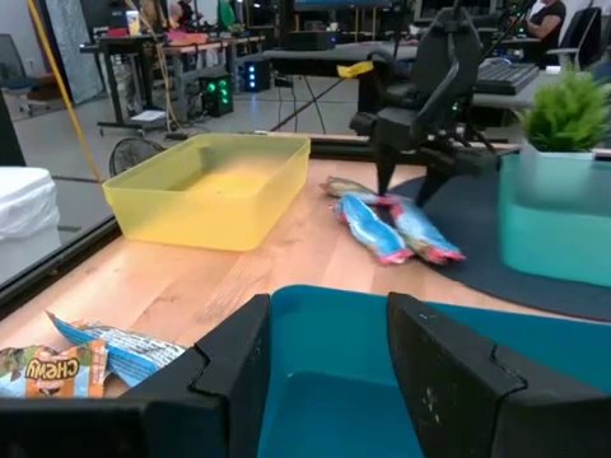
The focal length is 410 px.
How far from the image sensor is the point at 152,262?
43.2 centimetres

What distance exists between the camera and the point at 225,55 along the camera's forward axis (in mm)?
4455

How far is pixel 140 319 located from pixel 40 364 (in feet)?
0.30

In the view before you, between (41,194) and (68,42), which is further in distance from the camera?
(68,42)

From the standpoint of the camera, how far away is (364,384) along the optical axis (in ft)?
0.95

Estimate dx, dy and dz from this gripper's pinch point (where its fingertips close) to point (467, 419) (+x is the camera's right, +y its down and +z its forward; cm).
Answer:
(2.1, 1.1, -4.2)

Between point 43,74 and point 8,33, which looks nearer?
point 8,33

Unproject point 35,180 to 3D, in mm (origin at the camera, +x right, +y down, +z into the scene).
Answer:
(-918, -166, 1348)

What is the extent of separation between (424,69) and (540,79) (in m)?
0.90

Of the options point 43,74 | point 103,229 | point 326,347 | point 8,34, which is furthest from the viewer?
point 43,74

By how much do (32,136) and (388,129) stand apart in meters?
4.61

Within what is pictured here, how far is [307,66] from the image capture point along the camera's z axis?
1.21 meters

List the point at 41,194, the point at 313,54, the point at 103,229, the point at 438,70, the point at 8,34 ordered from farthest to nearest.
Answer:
the point at 8,34
the point at 41,194
the point at 313,54
the point at 103,229
the point at 438,70

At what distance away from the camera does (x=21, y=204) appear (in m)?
1.28

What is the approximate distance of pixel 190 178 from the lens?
62.2 centimetres

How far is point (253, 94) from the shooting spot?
15.527 ft

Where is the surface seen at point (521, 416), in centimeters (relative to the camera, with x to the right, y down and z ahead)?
(2.8, 2.5, 5.5)

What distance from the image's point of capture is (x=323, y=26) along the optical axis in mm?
1226

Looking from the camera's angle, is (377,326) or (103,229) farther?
(103,229)

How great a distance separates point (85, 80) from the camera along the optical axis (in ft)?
12.91

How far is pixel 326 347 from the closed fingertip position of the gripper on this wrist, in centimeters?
19.2

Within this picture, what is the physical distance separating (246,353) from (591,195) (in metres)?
0.58

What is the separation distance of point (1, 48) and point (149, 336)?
4500mm

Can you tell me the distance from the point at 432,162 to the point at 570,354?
11.20 inches

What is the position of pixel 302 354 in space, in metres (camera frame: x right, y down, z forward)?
(-0.003, 0.090, 0.293)

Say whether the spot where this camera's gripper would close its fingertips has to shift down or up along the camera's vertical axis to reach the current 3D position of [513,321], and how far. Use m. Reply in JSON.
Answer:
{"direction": "down", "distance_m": 0.036}

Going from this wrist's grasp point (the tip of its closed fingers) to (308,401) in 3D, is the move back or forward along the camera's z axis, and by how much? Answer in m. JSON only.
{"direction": "forward", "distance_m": 0.165}
